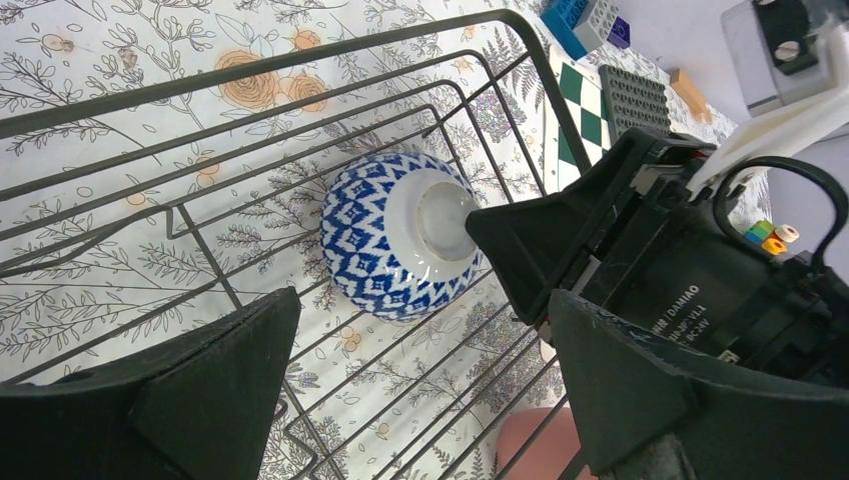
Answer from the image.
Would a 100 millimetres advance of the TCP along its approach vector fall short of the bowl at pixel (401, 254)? no
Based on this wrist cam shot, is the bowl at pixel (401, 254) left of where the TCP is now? yes
